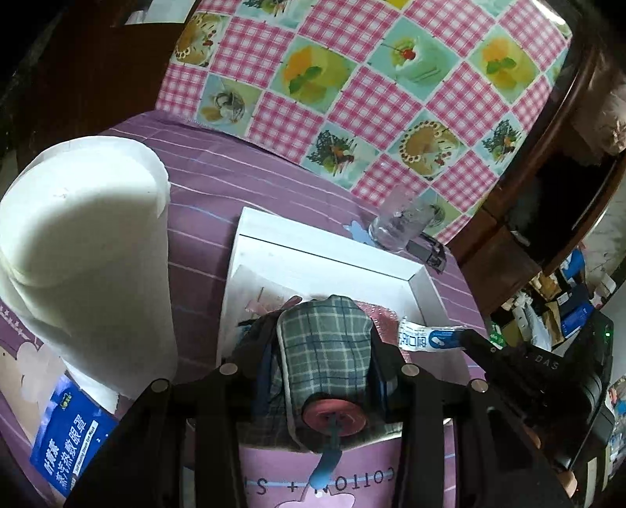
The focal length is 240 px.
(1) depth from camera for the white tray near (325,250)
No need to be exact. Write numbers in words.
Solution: twenty-nine centimetres
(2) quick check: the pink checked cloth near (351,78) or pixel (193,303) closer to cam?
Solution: pixel (193,303)
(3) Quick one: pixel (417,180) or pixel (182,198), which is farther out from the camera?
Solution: pixel (417,180)
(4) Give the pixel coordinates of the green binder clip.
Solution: not in this picture
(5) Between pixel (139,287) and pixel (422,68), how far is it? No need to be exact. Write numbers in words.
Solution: forty-four centimetres
